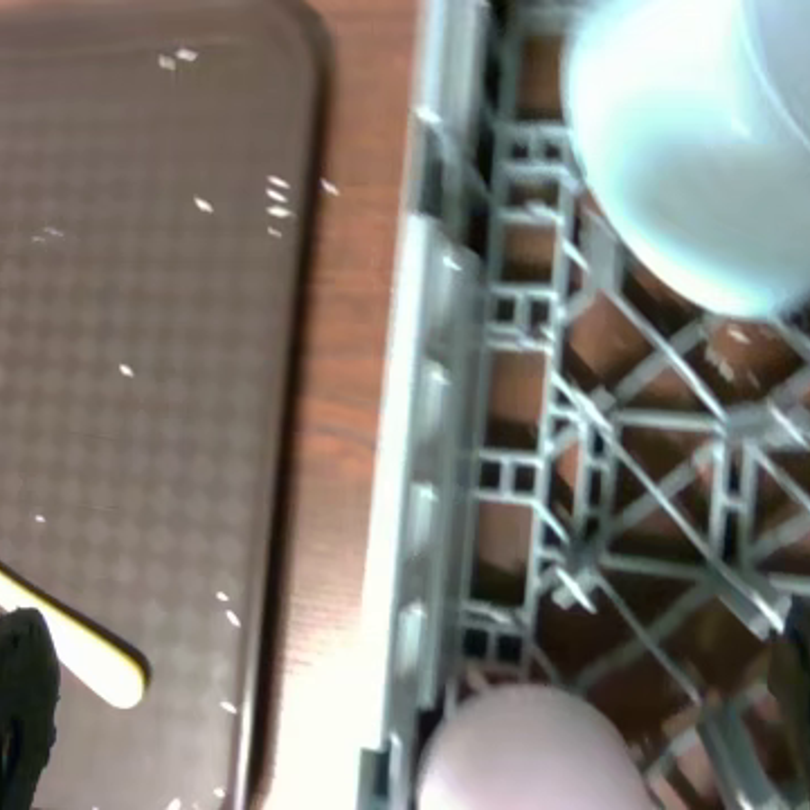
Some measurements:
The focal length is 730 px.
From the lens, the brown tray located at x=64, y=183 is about 37.3 centimeters away.
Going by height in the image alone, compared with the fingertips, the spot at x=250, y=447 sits higher.
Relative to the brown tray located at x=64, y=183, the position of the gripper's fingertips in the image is lower.
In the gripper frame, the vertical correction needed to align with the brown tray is 1.8 centimeters up.
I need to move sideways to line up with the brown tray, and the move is 17.4 centimeters to the left.
